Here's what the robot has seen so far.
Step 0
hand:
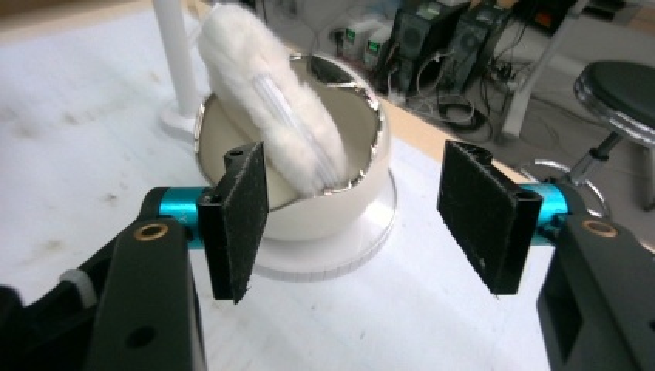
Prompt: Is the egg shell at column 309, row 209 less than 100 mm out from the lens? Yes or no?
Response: no

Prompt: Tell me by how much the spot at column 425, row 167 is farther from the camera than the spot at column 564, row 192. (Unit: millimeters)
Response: 258

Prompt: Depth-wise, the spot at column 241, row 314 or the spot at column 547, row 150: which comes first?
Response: spot at column 241, row 314

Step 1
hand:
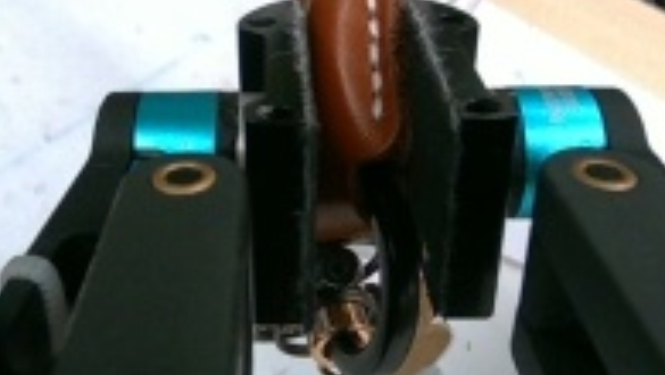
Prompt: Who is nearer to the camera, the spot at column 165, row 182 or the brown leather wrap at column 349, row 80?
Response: spot at column 165, row 182

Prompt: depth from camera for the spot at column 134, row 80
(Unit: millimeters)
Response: 332

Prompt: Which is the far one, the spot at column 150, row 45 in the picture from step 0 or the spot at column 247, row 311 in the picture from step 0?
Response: spot at column 150, row 45 in the picture from step 0

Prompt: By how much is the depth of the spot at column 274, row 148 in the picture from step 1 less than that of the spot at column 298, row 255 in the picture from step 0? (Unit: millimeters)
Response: 163

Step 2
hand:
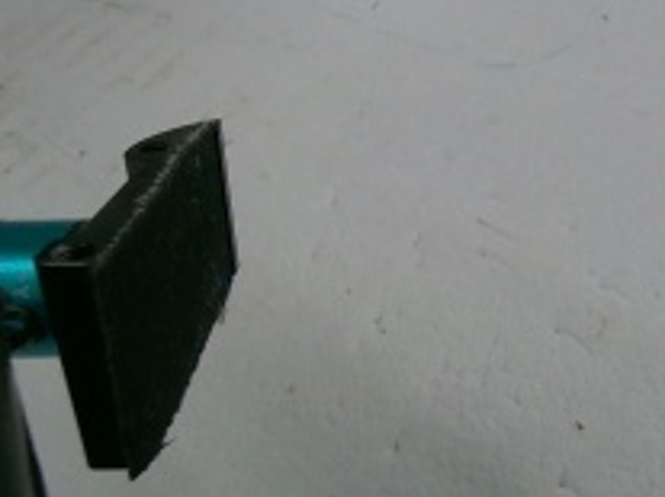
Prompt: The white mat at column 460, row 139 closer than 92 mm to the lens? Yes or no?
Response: no

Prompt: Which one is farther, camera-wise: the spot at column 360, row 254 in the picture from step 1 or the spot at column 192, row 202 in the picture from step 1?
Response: spot at column 360, row 254 in the picture from step 1

